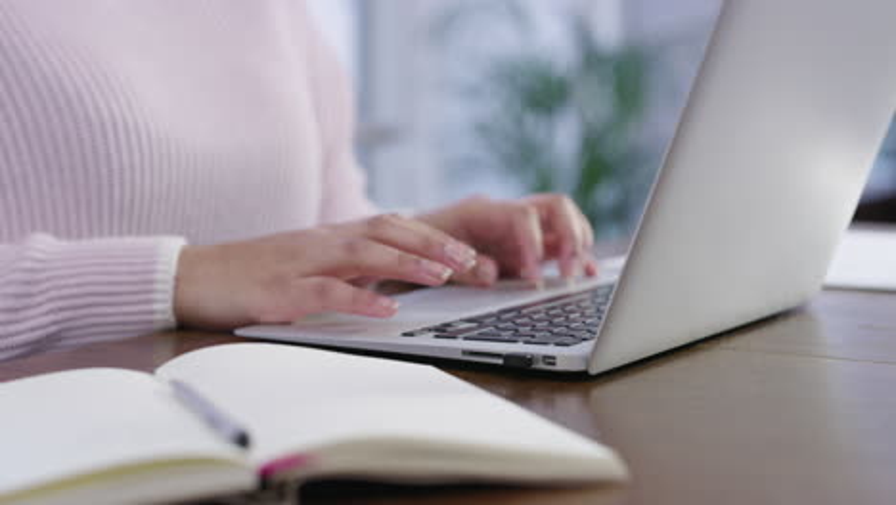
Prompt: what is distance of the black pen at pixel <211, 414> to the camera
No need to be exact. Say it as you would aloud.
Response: Fifty-four centimetres.

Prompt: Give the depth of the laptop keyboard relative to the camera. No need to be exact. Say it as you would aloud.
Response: Seventy-six centimetres.

